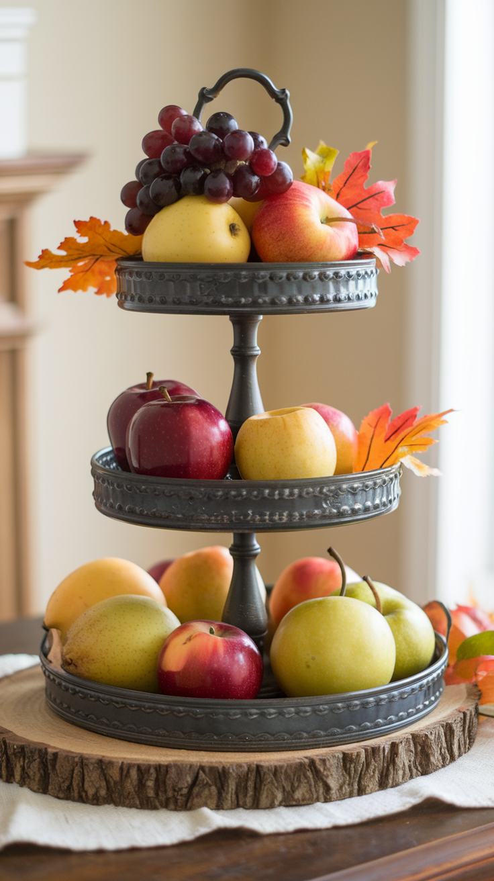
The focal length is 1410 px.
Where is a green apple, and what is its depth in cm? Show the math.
Location: (332, 647)
Edges: (270, 655), (394, 640)
Span in the image = √((394 − 270)² + (655 − 640)²) = 125 px
Physical span ≈ 9.3 cm
Distance = focal length × physical span ÷ span in the image = 1410 × 9.3 ÷ 125 = 104.9 cm
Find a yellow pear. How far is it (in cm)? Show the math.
Location: (96, 589)
Edges: (45, 610), (146, 572)
Span in the image = √((146 − 45)² + (610 − 572)²) = 108 px
Physical span ≈ 8.9 cm
Distance = focal length × physical span ÷ span in the image = 1410 × 8.9 ÷ 108 = 116.2 cm
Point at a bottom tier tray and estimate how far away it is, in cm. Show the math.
Location: (244, 716)
Edges: (54, 712), (437, 702)
Span in the image = √((437 − 54)² + (712 − 702)²) = 383 px
Physical span ≈ 27.8 cm
Distance = focal length × physical span ÷ span in the image = 1410 × 27.8 ÷ 383 = 102.3 cm
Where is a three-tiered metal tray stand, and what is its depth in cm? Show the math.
Location: (242, 518)
Edges: (242, 68), (242, 751)
Span in the image = 751 − 68 = 683 px
Physical span ≈ 49.2 cm
Distance = focal length × physical span ÷ span in the image = 1410 × 49.2 ÷ 683 = 101.6 cm
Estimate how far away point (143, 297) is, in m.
1.031
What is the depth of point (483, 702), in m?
1.134
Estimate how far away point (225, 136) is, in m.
1.021
